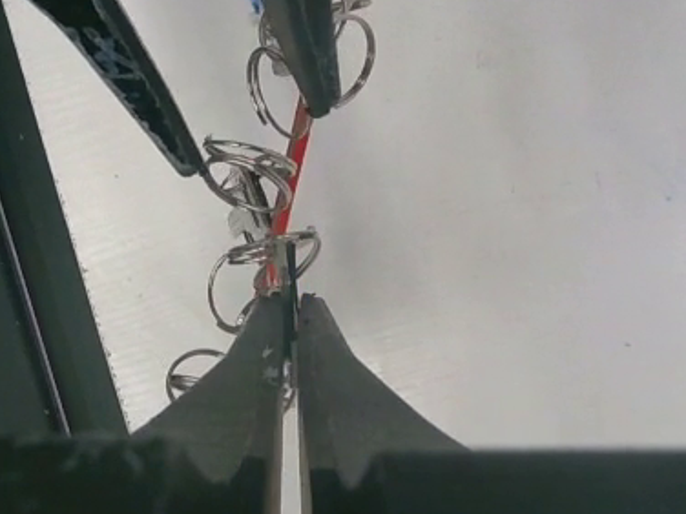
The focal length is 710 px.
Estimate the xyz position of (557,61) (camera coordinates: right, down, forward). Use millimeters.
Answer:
(108, -100, 364)

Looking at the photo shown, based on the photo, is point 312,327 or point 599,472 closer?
point 599,472

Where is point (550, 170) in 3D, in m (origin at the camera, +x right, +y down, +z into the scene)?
(0.105, -0.044, 0.366)

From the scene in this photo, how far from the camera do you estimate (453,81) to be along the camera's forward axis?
36.2cm

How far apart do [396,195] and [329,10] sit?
0.245 metres

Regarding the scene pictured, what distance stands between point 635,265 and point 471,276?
8.4 cm

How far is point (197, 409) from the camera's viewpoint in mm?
88

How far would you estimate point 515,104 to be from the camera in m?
0.364

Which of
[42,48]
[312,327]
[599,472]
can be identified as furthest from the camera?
[42,48]

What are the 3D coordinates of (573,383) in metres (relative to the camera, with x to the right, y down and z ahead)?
(0.117, 0.064, 0.372)

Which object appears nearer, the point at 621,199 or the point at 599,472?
the point at 599,472

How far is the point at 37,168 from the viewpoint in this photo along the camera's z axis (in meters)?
0.353

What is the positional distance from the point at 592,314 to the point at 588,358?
0.074ft

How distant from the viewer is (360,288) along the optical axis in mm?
365

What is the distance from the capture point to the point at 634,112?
0.367 m

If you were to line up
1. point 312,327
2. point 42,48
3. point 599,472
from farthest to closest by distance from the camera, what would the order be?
point 42,48, point 312,327, point 599,472

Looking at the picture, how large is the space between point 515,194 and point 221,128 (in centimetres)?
15.3

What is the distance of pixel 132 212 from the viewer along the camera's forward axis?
1.171 feet

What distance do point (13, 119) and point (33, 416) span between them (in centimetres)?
15.3

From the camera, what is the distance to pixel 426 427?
0.085 m

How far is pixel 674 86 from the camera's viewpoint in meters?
0.367

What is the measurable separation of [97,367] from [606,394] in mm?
261

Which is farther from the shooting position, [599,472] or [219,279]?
[219,279]
